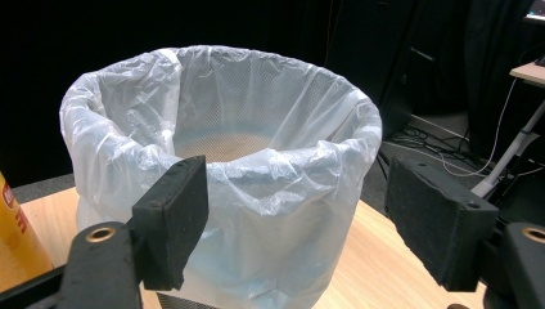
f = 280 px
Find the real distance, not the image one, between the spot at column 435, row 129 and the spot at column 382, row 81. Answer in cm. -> 89.8
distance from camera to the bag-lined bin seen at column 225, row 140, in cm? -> 38.2
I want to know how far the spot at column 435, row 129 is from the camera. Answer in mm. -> 2151
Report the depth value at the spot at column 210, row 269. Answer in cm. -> 14.7
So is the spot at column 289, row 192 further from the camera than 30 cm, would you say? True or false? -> False
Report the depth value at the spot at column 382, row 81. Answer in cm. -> 156.2
